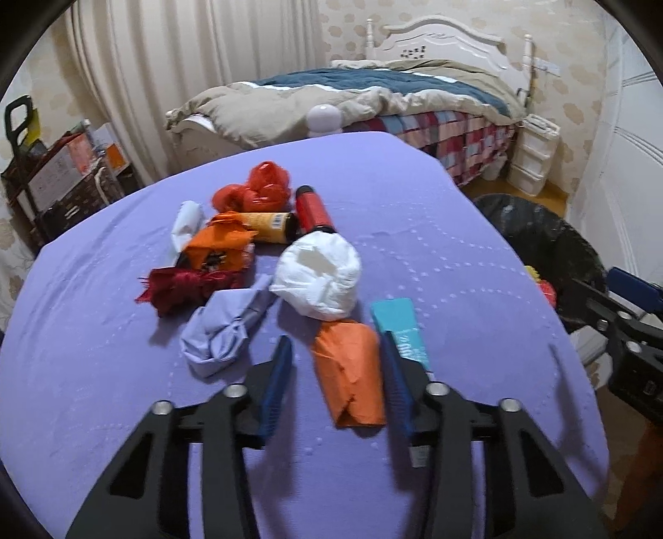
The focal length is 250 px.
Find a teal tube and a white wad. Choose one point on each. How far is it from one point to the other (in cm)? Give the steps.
Teal tube: pixel (404, 328), depth ≈ 12.8 cm
White wad: pixel (319, 276), depth ≈ 12.5 cm
Difference across the image ≈ 5.1 cm
Depth difference = 12.8 − 12.5 = 0.3 cm
Straight-line distance = √(difference across the image² + depth difference²) = √(5.1² + 0.3²) = 5.1 cm
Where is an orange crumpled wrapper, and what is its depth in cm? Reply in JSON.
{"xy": [350, 373], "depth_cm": 10.3}
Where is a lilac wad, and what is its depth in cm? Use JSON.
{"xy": [224, 332], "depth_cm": 12.3}
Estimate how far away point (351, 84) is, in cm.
55.0
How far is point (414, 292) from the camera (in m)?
0.148
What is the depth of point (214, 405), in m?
0.067
